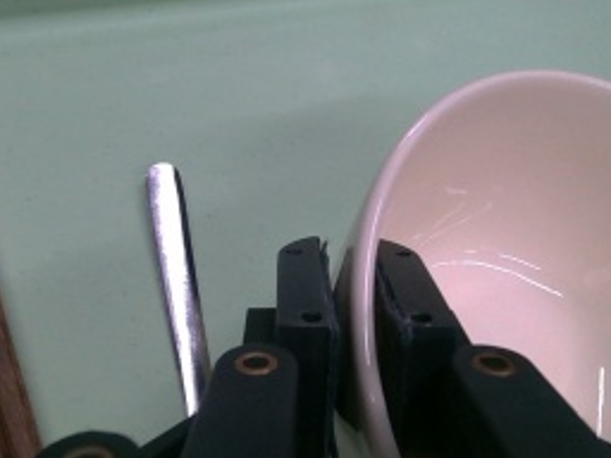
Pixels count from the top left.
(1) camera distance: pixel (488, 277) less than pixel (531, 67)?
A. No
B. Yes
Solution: B. Yes
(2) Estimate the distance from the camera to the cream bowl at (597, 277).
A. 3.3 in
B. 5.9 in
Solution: B. 5.9 in
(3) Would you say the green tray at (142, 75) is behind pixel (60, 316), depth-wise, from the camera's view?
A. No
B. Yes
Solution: B. Yes
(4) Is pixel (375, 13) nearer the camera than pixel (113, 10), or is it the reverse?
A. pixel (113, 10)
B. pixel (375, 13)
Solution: A. pixel (113, 10)
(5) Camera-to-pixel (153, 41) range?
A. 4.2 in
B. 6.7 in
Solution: B. 6.7 in
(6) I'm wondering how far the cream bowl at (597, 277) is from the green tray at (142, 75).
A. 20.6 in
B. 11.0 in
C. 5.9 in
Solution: C. 5.9 in
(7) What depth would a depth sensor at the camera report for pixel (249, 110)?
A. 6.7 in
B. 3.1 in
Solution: A. 6.7 in
